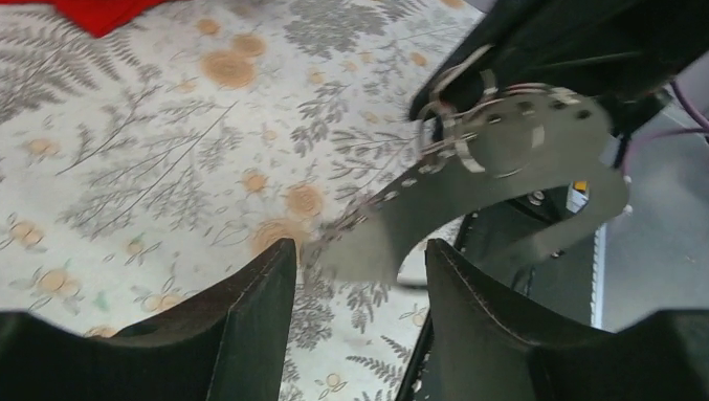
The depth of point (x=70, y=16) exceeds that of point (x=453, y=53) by 207 mm.
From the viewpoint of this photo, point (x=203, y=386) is 65 mm away.
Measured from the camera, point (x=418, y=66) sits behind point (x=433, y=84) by 342 mm.
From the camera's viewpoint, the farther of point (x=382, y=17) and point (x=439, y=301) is point (x=382, y=17).
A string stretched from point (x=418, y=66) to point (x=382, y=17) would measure 85 mm.
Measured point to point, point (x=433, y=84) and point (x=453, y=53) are 11 mm apart.
